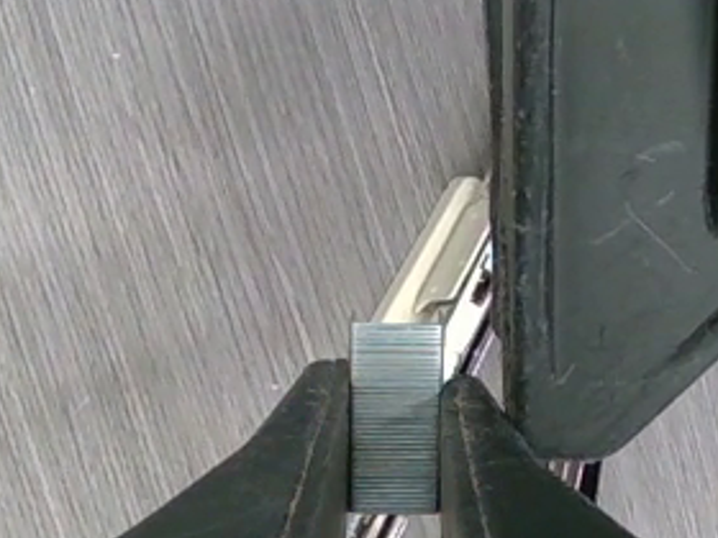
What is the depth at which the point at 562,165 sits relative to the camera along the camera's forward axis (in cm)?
10.7

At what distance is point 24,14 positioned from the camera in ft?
0.93

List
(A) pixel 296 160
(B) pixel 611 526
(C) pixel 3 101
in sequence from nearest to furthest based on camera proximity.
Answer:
(B) pixel 611 526
(C) pixel 3 101
(A) pixel 296 160

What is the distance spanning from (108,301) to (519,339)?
0.628 feet

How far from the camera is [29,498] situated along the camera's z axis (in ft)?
0.90

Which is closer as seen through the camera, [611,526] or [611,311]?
[611,526]

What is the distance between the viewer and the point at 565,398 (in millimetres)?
119

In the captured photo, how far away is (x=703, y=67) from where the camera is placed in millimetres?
102

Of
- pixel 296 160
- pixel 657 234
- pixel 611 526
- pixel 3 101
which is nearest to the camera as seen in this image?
pixel 611 526

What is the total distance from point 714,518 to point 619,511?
0.146 ft

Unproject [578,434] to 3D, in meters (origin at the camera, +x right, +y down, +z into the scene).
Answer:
(0.027, 0.020, 0.121)

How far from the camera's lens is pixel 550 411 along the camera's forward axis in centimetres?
12.0

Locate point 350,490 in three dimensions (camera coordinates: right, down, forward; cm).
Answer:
(-0.1, 3.0, 13.5)

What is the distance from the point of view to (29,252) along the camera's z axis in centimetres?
27.9

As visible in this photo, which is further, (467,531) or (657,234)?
(657,234)

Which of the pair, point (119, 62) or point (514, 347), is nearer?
point (514, 347)

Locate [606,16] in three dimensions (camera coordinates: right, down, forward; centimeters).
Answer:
(2.5, -2.5, 9.9)

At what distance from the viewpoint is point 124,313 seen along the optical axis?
0.943 feet

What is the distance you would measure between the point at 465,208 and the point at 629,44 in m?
0.23

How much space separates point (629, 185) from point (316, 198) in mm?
210

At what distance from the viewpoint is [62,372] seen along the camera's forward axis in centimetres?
28.0

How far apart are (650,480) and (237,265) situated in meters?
0.17

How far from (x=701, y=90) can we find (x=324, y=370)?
2.62 inches
